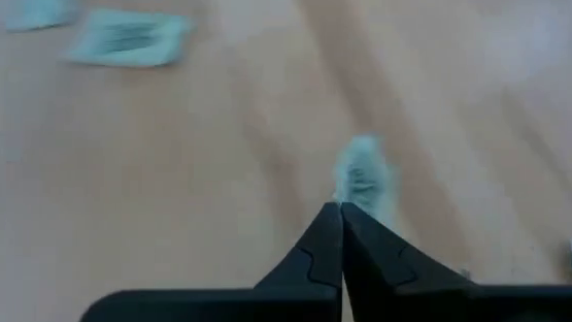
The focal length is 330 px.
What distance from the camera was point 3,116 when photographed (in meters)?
0.179

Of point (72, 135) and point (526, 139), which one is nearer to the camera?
point (526, 139)

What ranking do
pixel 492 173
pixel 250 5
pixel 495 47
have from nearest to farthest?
pixel 492 173
pixel 495 47
pixel 250 5

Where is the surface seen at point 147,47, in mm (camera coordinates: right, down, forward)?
(-75, -61, 184)

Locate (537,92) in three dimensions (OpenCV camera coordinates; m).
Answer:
(0.119, -0.032, 0.149)

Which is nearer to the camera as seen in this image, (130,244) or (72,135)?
(130,244)

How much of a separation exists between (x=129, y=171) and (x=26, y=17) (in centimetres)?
12.9

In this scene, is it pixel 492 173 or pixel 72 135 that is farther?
pixel 72 135

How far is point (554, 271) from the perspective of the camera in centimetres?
12.2

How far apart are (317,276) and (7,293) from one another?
0.491 feet

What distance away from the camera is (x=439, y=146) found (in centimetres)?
14.5

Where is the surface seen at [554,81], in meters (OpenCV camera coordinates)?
(0.129, -0.038, 0.150)

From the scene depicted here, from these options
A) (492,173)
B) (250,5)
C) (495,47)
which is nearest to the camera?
(492,173)

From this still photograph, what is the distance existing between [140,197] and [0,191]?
0.069 metres

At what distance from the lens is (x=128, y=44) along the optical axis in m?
0.187

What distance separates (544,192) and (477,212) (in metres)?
0.030

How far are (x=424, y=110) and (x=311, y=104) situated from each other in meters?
0.053

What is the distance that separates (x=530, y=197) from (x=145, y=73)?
7.53 inches

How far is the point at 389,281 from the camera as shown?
60mm

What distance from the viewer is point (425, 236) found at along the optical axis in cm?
13.2

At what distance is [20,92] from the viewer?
0.601 ft

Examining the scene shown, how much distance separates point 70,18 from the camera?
19.9 cm

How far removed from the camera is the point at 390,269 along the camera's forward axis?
0.207 ft
